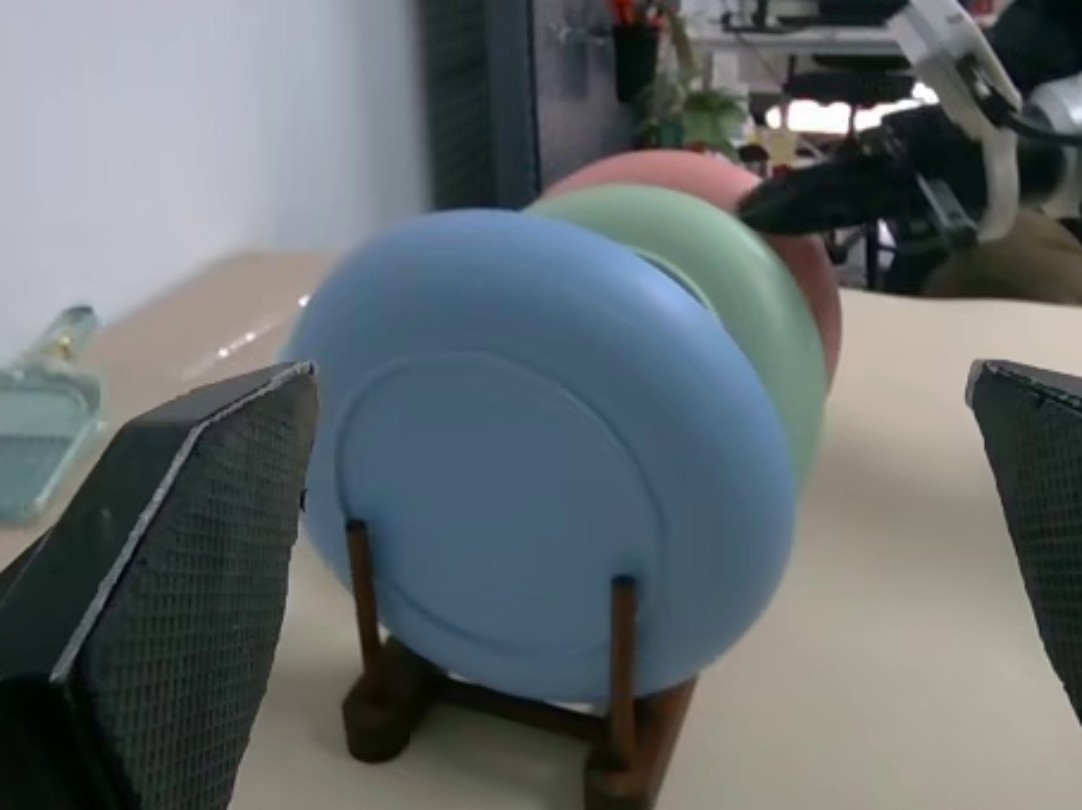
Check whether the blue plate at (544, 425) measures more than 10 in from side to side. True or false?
False.
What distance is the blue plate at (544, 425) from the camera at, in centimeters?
27.6
